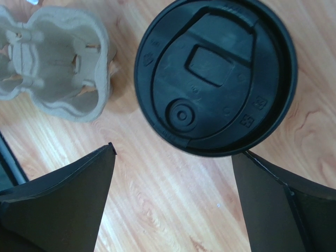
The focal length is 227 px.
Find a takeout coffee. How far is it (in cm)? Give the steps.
Pixel: (215, 76)
Opposite edges: (134, 78), (296, 77)
Size in pixels = √((296 - 134)² + (78 - 77)²) = 162 px
Physical size ≈ 7.9 cm
Distance = focal length × physical size / size in pixels = 227 × 7.9 / 162 = 11.1 cm
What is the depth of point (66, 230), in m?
0.09
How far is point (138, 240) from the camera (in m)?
0.29
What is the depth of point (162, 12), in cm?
11.3
